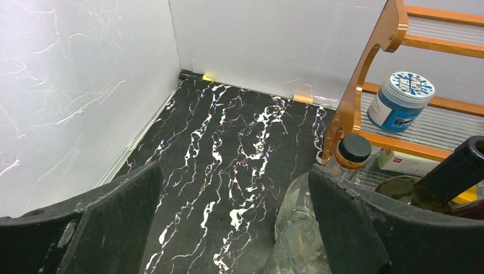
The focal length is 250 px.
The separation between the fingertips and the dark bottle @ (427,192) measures 199 mm.
